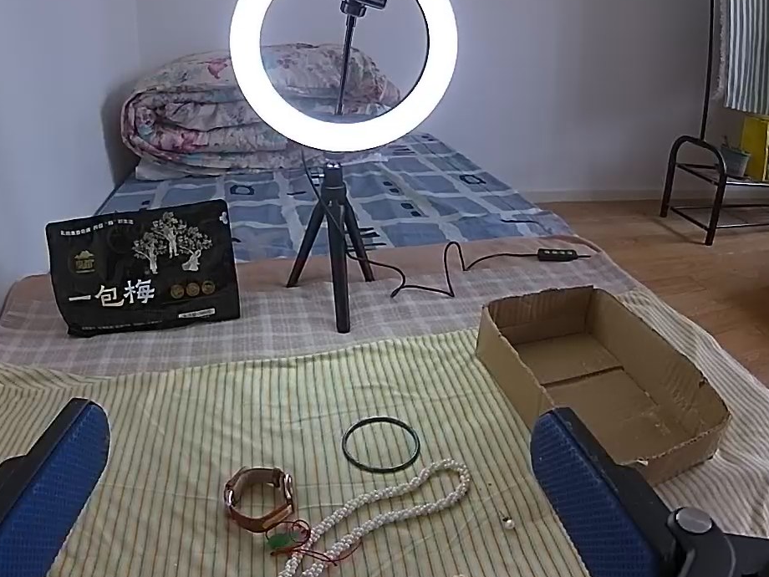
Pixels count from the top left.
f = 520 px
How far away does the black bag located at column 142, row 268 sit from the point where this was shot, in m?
About 0.611 meters.
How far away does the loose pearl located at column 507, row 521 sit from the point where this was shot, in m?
About 0.345 meters.
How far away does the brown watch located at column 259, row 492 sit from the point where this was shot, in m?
About 0.395 meters.
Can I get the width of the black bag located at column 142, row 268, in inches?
About 5.9 inches.
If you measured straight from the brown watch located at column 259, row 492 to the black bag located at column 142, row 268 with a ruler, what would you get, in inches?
About 12.9 inches.
